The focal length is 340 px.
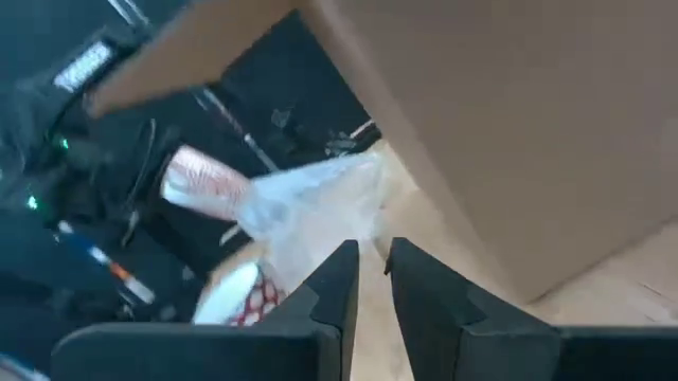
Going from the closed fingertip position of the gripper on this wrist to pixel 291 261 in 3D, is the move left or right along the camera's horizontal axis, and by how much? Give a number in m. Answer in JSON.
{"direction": "left", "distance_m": 0.080}

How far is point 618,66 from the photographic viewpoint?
17.4cm

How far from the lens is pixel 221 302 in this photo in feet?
1.160

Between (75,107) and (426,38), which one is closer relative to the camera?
(426,38)

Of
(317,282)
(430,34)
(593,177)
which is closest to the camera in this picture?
(317,282)

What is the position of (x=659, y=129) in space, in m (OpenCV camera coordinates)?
(0.180, -0.035, 0.191)

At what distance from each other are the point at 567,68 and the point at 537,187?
6.7cm

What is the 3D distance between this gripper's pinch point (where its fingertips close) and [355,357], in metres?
0.241

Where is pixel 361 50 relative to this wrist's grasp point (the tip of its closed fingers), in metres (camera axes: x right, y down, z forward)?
(0.000, -0.087, 0.056)

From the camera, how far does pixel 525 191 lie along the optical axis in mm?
203

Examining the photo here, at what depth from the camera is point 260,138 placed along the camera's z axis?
782mm

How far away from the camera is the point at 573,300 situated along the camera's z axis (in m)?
0.223

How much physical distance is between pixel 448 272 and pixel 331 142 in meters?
0.705

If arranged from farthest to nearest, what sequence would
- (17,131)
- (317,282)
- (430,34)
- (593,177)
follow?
(17,131) → (593,177) → (430,34) → (317,282)

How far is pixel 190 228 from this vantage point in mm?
776

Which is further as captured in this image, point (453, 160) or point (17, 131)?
point (17, 131)

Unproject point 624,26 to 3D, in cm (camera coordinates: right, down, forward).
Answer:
(13.8, -8.0, 16.5)

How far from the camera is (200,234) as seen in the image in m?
0.786

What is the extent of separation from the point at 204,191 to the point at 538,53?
1.411 ft

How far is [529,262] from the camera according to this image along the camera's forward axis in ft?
0.736

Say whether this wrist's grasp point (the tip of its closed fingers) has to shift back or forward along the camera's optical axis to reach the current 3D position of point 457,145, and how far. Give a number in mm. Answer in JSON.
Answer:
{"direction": "forward", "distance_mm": 79}

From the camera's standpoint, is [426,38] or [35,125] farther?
[35,125]

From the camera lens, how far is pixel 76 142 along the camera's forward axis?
1.450 feet

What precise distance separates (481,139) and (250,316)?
0.232 meters

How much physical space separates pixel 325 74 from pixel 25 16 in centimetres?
66.4

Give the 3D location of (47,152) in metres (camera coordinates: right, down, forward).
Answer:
(-0.365, -0.049, 0.422)

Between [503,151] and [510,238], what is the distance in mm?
60
